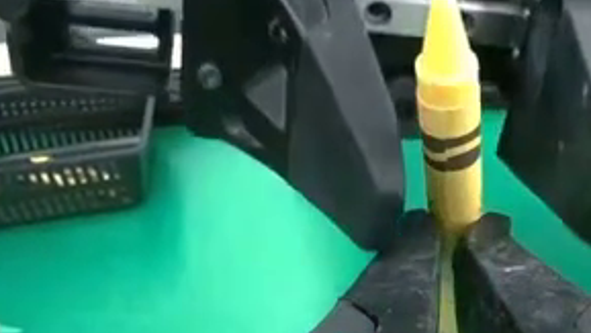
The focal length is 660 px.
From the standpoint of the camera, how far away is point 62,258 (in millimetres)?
438

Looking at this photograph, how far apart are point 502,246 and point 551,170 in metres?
0.04

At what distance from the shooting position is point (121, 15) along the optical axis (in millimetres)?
165

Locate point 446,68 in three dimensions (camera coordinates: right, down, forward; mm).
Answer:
(20, -13, 85)

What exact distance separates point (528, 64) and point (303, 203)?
317 millimetres

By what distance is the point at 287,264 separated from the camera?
0.41 metres

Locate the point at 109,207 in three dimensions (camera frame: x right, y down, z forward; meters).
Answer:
(-0.120, 0.026, 0.465)

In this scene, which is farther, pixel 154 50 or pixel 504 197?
pixel 504 197

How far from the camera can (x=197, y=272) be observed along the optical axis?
1.346 feet

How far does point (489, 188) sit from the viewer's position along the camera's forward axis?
43.9cm

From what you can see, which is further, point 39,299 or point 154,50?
point 39,299

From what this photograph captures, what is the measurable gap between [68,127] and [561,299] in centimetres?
50.3

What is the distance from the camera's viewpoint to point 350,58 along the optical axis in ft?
0.34

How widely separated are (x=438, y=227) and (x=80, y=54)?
10.8 cm

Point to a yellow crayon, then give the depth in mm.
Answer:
[442,101], 87 mm

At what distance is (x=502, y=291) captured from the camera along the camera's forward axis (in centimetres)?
7.6

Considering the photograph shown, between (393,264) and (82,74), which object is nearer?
(393,264)

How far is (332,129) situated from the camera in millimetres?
99
